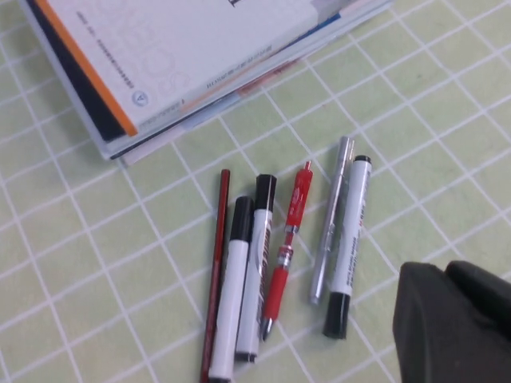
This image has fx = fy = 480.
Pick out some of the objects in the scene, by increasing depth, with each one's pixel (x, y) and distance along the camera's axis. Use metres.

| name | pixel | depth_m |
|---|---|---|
| white marker | [222, 365] | 0.333 |
| white marker | [247, 349] | 0.336 |
| white marker | [335, 326] | 0.338 |
| dark red pencil | [218, 253] | 0.372 |
| book | [132, 70] | 0.380 |
| red pen | [303, 179] | 0.385 |
| silver pen | [346, 144] | 0.397 |

